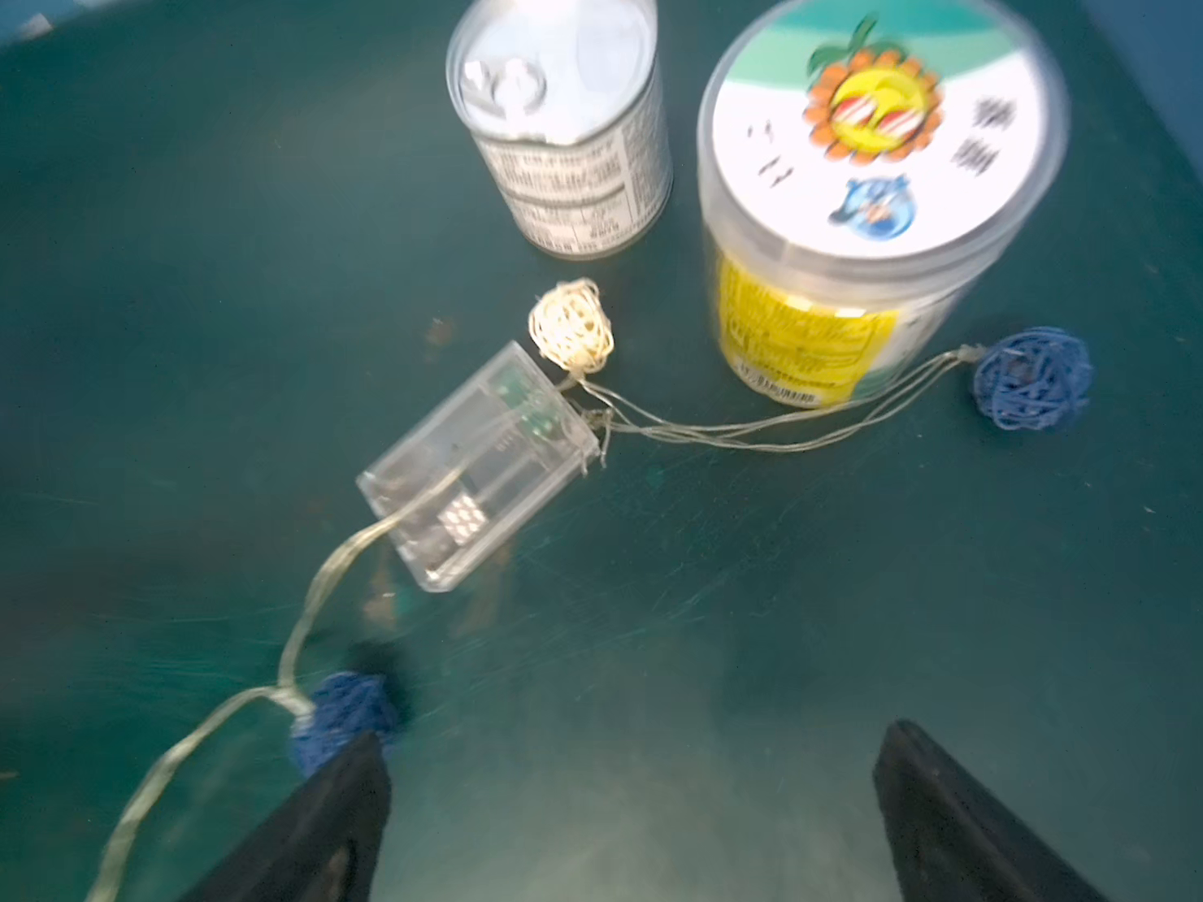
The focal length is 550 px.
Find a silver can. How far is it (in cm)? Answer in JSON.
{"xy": [551, 69], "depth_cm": 18.9}
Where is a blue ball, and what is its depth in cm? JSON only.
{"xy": [1034, 377], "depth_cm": 18.0}
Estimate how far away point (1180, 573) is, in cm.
17.9
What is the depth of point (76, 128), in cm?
30.8
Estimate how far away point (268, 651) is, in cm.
21.2
